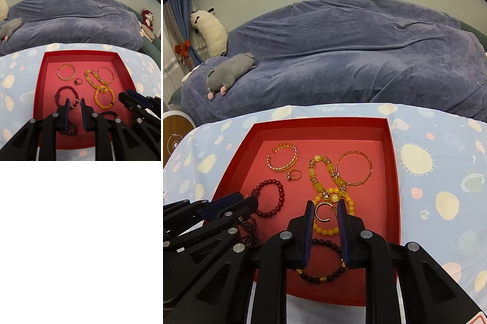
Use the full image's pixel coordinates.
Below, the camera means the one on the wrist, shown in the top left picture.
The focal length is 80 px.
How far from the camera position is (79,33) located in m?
0.615

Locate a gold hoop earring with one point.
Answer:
[75,104]

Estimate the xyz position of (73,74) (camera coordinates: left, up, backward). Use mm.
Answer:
(20, 19, -226)

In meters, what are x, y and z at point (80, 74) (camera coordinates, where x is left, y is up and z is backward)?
(0.001, 0.017, -0.226)

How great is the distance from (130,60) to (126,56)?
0.027m

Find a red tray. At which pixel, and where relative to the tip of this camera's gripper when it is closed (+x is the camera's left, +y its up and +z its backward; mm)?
(39,79), offset (84, 37, -26)

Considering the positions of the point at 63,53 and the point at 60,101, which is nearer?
the point at 60,101

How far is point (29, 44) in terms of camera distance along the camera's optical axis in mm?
561

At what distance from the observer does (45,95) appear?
0.180m

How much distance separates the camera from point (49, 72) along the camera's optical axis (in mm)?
219

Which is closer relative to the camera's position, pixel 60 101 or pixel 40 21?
pixel 60 101

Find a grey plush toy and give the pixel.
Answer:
(9,28)

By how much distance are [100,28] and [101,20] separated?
305mm

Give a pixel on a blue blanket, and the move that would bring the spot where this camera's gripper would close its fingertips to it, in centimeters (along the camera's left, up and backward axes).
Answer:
(74, 24), offset (3.3, 56.4, -45.6)

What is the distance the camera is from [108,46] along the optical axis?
33.5cm

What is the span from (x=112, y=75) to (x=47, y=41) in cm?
65.0

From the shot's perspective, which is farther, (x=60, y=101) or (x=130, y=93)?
(x=60, y=101)

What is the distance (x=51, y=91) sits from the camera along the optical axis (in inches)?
7.46

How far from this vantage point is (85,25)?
601 millimetres

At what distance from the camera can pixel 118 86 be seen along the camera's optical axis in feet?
0.716

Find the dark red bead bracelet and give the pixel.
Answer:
(61,94)

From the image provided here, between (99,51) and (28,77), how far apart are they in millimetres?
242

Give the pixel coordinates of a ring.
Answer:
[78,81]
